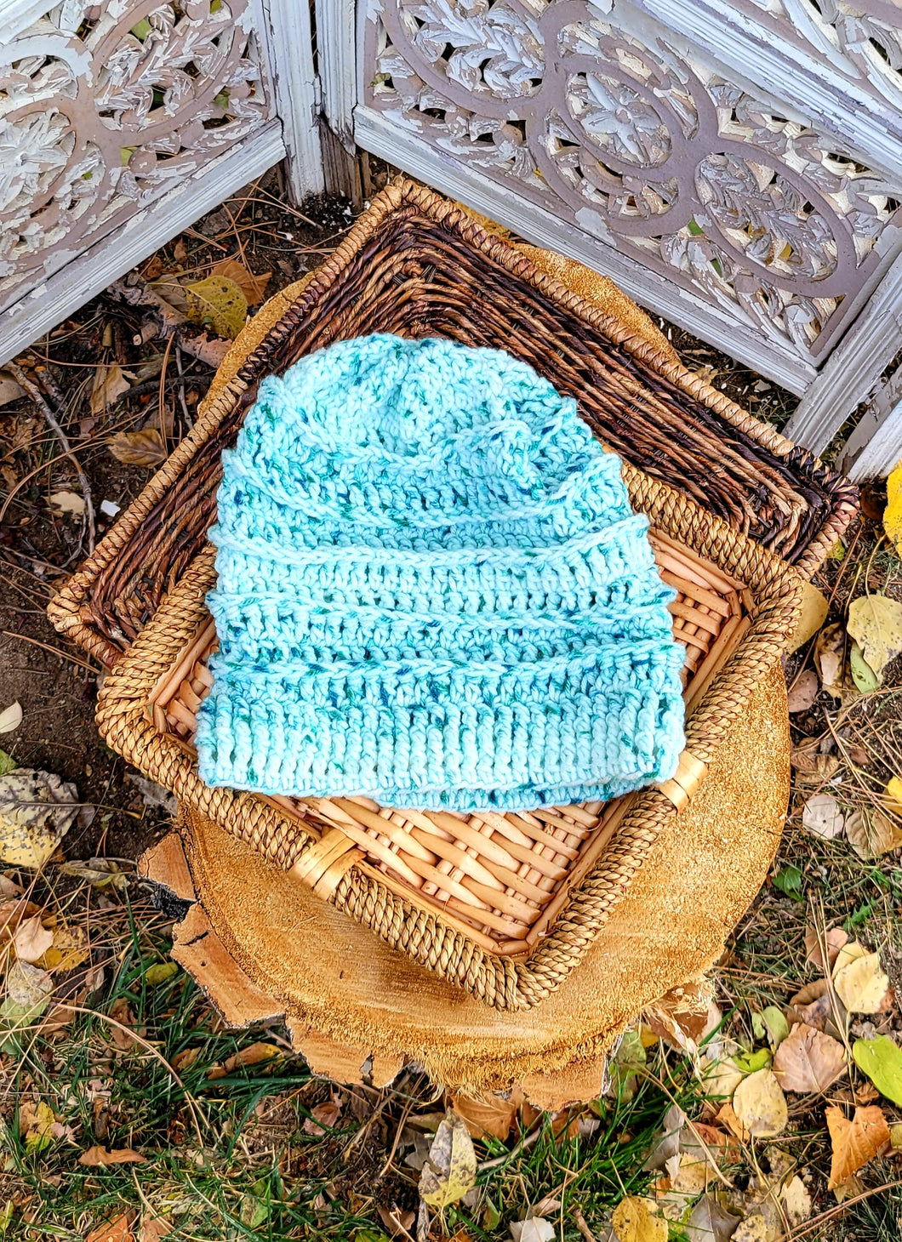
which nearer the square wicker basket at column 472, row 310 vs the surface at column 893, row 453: square wicker basket at column 472, row 310
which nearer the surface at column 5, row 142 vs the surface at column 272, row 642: surface at column 272, row 642
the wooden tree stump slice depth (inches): 26.6
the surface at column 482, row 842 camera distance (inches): 25.0
